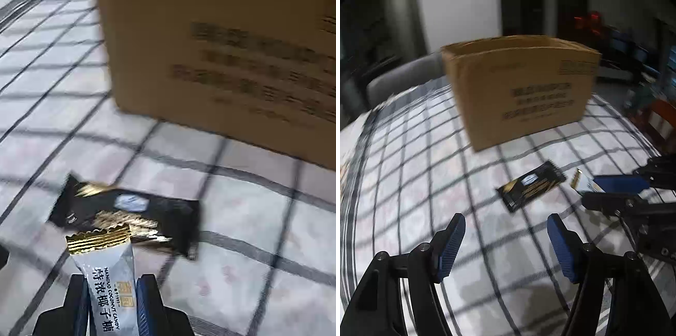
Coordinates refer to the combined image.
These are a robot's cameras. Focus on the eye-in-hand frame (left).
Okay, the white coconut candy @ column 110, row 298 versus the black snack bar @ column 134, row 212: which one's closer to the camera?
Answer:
white coconut candy
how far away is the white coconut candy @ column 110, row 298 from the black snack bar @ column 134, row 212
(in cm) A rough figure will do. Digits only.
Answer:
9
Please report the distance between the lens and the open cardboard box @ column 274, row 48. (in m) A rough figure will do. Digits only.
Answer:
0.17
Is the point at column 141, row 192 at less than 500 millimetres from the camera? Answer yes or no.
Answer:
Yes.
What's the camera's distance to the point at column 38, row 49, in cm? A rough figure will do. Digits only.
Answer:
35
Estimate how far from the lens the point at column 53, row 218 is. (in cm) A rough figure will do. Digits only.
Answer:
20
